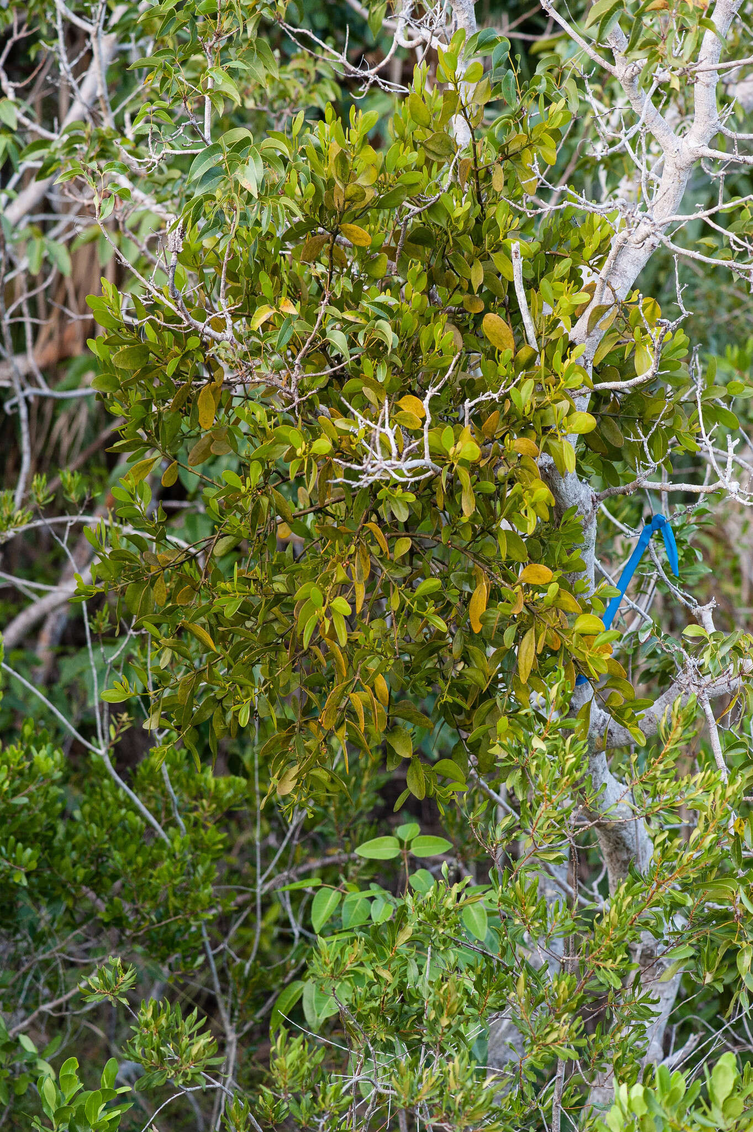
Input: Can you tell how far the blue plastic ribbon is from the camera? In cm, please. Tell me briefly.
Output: About 141 centimeters.
